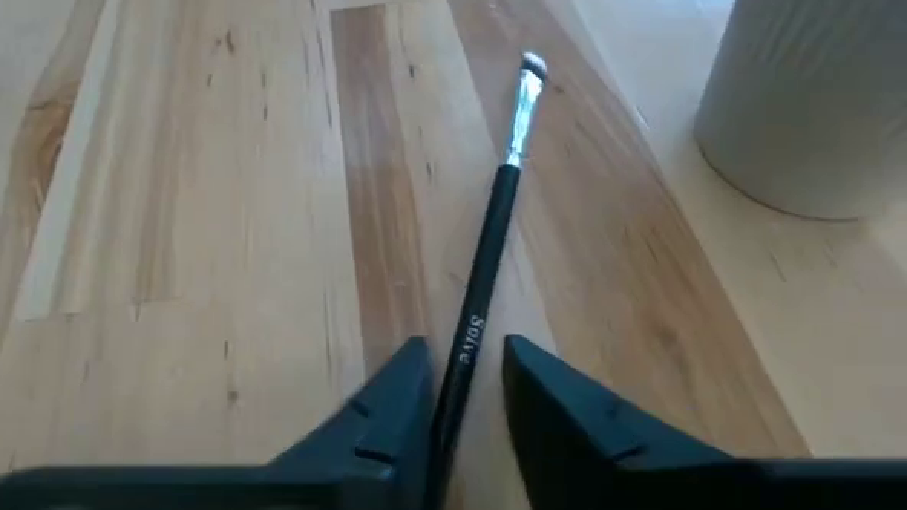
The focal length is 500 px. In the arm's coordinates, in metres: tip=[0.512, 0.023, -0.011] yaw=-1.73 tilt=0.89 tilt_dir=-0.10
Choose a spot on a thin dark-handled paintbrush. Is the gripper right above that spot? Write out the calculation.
Thin dark-handled paintbrush: at (486, 256)
Where the gripper would land: (473, 352)
Gap right in the image ≈ 0.003 m
Gap up in the image ≈ 0.017 m
Image right, in the arm's axes = (cos(yaw), sin(yaw)) = (cos(-1.73), sin(-1.73)) = (-0.159, -0.987)
Image up, in the arm's axes = (-sin(yaw), cos(yaw)) = (0.987, -0.159)
Move = gap right × image right + gap up × image up = 0.003 × (-0.159, -0.987) + 0.017 × (0.987, -0.159) = (0.016, -0.006) m
Goal = tip + move = (0.512, 0.023) + (0.016, -0.006) = (0.528, 0.017) m
Distance to move = √(0.016² + (-0.006)²) = 0.017 m
Lined up (within 0.02 m)? 0.017 < 0.02, so yes
